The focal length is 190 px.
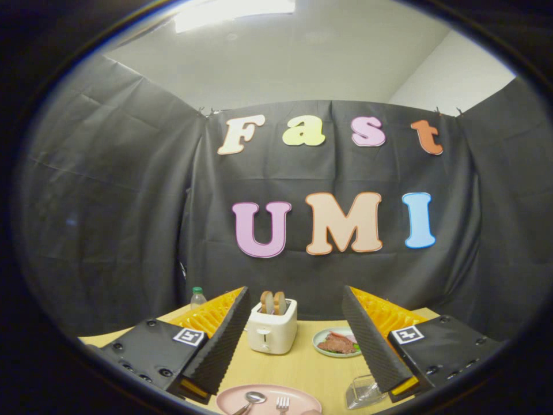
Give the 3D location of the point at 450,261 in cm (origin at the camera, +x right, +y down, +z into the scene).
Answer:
(84.2, 30.3, 59.0)

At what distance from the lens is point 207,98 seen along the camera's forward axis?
1.842 metres

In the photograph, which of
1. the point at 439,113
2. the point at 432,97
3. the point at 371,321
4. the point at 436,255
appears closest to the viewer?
the point at 371,321

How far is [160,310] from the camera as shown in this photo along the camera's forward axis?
2.501 feet

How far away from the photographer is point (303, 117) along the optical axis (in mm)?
971

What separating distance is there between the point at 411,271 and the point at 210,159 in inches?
50.61

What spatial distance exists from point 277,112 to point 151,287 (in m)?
1.381

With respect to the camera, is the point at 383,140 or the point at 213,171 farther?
the point at 213,171

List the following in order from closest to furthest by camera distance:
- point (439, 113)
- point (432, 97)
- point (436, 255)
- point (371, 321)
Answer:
point (371, 321)
point (436, 255)
point (439, 113)
point (432, 97)

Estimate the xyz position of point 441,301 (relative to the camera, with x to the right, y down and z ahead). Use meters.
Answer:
(0.818, 0.550, 0.551)

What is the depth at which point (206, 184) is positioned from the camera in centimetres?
103.8

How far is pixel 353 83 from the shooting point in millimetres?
1544

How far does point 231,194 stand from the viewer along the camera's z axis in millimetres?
979

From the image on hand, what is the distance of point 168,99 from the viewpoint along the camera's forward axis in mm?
953

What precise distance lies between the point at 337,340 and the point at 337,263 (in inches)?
15.89

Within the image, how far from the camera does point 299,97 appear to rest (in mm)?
1837

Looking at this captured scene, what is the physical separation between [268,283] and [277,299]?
1.100ft

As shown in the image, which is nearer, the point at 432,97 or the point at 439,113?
the point at 439,113

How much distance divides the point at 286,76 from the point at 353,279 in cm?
219.4

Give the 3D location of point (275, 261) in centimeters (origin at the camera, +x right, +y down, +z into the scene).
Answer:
(-0.9, 28.6, 84.6)

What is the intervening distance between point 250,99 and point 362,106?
151.5cm

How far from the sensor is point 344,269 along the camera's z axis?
0.756 metres
